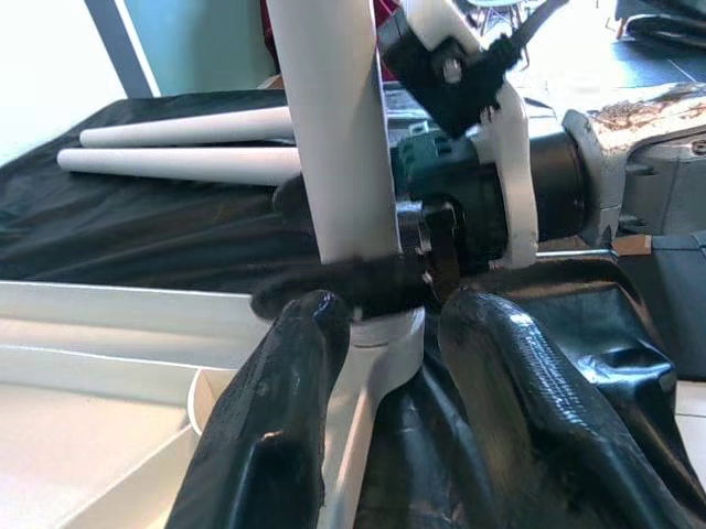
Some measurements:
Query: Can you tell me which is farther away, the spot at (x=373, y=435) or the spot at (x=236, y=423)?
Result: spot at (x=373, y=435)
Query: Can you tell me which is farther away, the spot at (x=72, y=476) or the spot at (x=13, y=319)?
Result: spot at (x=13, y=319)
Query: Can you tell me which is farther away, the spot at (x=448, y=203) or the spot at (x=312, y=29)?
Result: spot at (x=448, y=203)
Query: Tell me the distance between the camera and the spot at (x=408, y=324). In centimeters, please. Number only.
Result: 19.6
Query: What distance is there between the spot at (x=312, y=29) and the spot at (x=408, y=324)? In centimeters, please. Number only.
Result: 12.0
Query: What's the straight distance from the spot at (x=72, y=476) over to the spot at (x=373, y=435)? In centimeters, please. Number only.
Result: 12.5
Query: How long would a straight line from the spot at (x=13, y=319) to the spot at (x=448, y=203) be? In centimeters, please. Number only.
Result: 27.7
